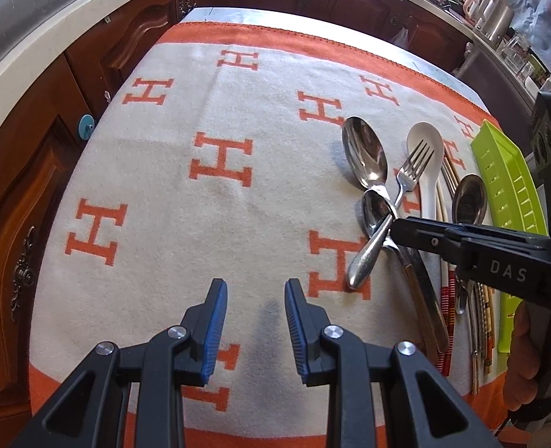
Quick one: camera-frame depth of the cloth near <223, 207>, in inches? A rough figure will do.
Approximately 6 inches.
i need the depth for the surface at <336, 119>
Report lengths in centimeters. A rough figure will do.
It's 22 centimeters away.
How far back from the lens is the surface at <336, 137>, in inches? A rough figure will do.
The depth is 8 inches.
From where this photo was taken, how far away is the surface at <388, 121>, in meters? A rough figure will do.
0.23 meters, roughly.
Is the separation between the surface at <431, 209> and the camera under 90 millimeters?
no
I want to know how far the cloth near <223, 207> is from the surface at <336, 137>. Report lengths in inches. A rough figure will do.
My estimate is 5 inches.
